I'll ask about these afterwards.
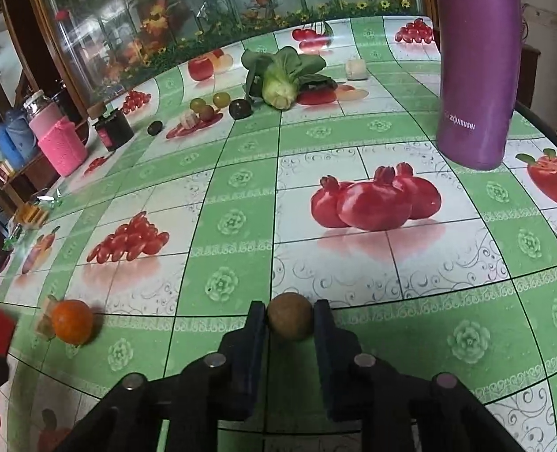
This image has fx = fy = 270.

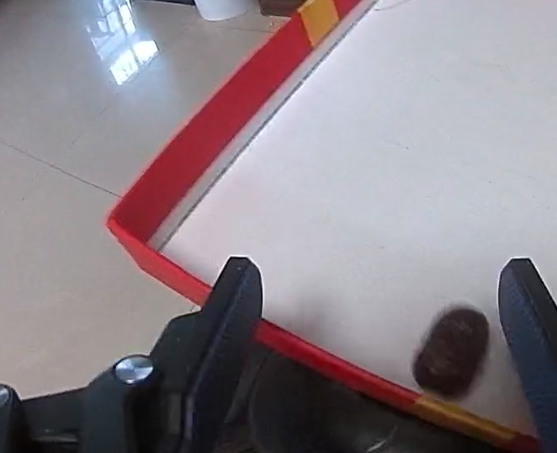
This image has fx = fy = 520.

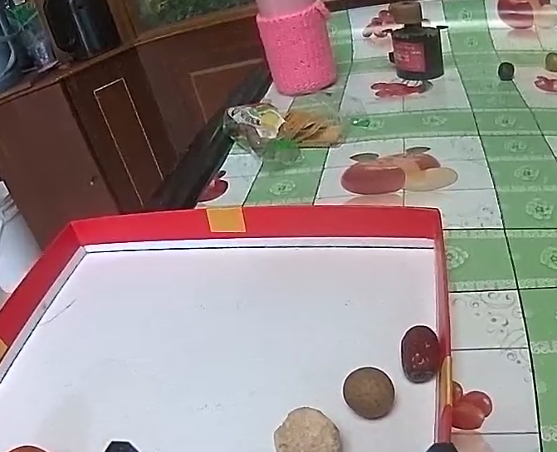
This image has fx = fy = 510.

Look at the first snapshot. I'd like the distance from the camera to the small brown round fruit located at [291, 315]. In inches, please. Around 4.3 inches.
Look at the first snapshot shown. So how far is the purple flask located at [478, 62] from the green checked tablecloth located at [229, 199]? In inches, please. Around 8.1 inches.
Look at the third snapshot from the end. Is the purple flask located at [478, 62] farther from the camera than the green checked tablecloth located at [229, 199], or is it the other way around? The green checked tablecloth.
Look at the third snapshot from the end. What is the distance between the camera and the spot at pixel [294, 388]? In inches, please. Around 4.1 inches.
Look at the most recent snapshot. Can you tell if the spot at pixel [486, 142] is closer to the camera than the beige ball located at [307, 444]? No.
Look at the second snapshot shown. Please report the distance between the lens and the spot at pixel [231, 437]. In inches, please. Around 6.7 inches.
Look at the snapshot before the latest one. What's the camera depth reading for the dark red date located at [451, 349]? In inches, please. Around 5.7 inches.
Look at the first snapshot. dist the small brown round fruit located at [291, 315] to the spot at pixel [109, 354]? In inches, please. Around 4.9 inches.
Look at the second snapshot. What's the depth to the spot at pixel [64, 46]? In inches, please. Around 83.6 inches.
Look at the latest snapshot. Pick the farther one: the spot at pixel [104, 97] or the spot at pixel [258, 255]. The spot at pixel [104, 97].
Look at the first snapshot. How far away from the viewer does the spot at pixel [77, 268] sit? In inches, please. Around 7.9 inches.
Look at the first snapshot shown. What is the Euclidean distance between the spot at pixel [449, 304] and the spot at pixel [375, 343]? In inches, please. Around 1.7 inches.
